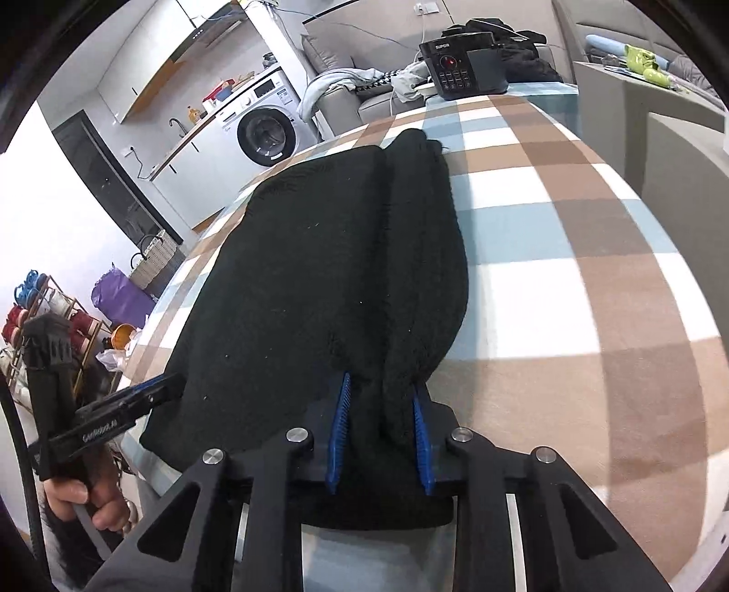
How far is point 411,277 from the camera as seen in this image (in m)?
0.15

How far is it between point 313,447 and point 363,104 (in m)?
1.84

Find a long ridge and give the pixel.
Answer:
[423, 255]

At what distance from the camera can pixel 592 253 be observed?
5.12 inches

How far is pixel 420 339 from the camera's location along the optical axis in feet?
0.44

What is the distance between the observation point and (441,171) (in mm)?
219

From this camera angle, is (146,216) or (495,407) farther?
(146,216)

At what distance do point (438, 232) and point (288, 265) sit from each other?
118 millimetres

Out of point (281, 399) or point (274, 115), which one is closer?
point (281, 399)

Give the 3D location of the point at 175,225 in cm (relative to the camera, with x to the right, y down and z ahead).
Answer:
(-227.0, -101.1, 242.7)

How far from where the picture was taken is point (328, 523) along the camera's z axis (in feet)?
0.33

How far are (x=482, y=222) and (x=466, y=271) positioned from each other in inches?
2.15

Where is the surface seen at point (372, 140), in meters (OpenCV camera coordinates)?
(-0.007, -0.296, 0.408)

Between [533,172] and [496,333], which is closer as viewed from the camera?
[496,333]

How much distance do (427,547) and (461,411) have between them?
0.07 metres

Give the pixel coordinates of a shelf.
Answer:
(94, 329)

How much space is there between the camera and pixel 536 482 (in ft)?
0.18

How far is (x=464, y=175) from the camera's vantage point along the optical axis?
9.16 inches

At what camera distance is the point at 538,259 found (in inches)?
5.78
